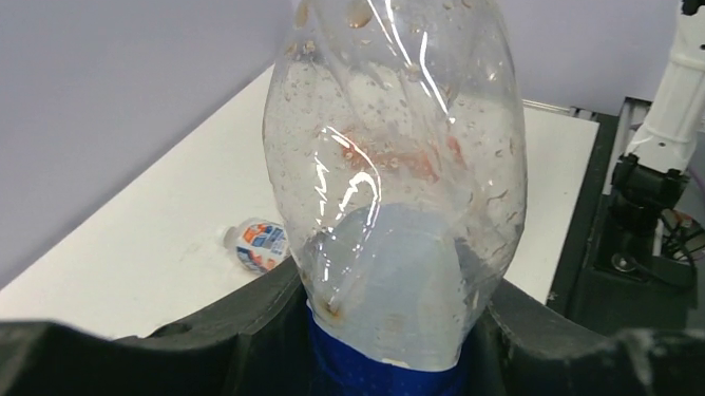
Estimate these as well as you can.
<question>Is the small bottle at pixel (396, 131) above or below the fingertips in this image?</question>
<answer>above</answer>
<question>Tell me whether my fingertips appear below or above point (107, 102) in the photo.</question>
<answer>below</answer>
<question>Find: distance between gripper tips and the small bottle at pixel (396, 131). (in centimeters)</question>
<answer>7.7</answer>
